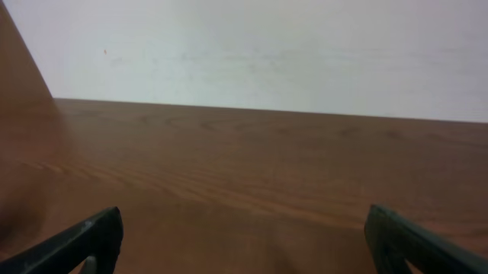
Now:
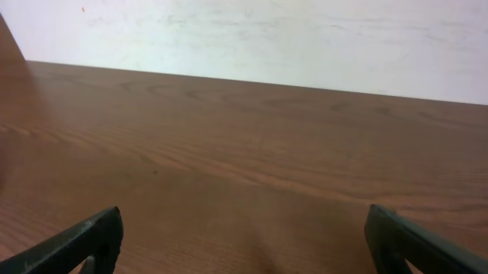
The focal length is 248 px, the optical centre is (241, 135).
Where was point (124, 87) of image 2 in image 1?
[144, 121]
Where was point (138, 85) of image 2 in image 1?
[156, 118]
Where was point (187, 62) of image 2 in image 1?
[201, 93]
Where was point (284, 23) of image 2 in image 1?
[290, 55]
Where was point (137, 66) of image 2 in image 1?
[155, 99]
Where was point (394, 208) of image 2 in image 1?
hidden
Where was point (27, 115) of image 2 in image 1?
[59, 152]
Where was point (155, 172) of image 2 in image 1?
[178, 205]
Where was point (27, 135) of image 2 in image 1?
[61, 171]
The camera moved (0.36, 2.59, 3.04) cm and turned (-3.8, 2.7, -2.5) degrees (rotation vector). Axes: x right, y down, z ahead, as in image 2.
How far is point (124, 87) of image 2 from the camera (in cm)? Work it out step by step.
Same point in image 1: (144, 121)
Lens distortion: small
With the camera's turn undone = (144, 121) rotated by (3.8, -2.7, 2.5) degrees = (131, 99)
Parallax in y = 99 - 87 = 12 px
Pixels from centre = 99 - 135 = -36 px
Depth = (focal length * move down - pixels from centre * move ahead) / parallax = (248 * 2.59 - (-36) * 3.04) / 12 = (642.32 - (-109.44)) / 12 = 751.76 / 12 = 62.6 cm
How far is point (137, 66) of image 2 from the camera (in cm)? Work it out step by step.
Same point in image 1: (155, 99)
Lens distortion: small
With the camera's turn undone = (155, 99) rotated by (3.8, -2.7, 2.5) degrees = (143, 77)
Parallax in y = 77 - 66 = 11 px
Pixels from centre = 77 - 135 = -58 px
Depth = (focal length * move down - pixels from centre * move ahead) / parallax = (248 * 2.59 - (-58) * 3.04) / 11 = (642.32 - (-176.32)) / 11 = 818.64 / 11 = 74.4 cm
